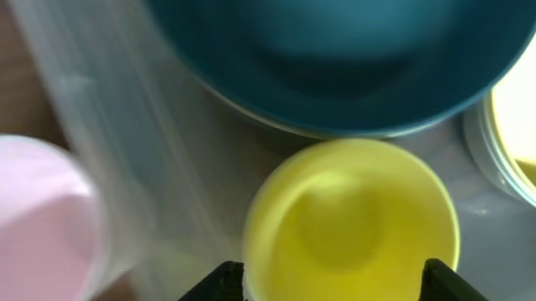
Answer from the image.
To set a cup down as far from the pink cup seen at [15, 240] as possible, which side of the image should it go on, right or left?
right
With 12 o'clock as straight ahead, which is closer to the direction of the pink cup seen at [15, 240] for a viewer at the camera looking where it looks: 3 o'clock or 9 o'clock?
9 o'clock
